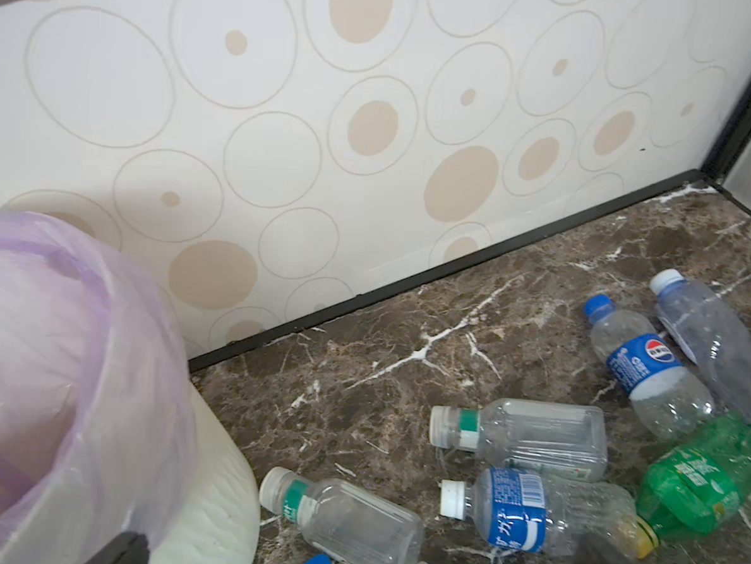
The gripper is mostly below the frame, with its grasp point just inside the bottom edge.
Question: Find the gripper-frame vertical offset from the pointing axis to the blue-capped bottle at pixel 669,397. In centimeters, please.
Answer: The TCP, moving up or down in the gripper's own frame to center on the blue-capped bottle at pixel 669,397, needs to go 15.9 centimeters down.

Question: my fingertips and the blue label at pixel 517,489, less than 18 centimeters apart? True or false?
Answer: False

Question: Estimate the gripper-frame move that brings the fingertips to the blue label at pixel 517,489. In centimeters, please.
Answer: The fingertips will meet the blue label at pixel 517,489 after a gripper-frame move of 14.3 centimeters right, 20.5 centimeters down and 20.7 centimeters forward.

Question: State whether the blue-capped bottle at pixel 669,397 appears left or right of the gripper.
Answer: From the hand's current position, the blue-capped bottle at pixel 669,397 is to the right.

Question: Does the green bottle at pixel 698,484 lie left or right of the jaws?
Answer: To reach the green bottle at pixel 698,484, the hand has to go right.

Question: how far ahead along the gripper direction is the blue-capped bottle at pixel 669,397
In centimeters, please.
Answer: The along-axis distance from the fingertips to the blue-capped bottle at pixel 669,397 works out to 26.8 centimeters.

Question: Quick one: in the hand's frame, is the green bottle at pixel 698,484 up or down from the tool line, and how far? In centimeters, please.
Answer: For the arm to point straight at the green bottle at pixel 698,484, its up/down shift in gripper coordinates is 19.0 centimeters down.

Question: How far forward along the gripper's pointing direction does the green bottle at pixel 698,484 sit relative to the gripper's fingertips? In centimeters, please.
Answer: Along where the gripper points, the separation between its tips and the green bottle at pixel 698,484 is 19.6 centimeters.

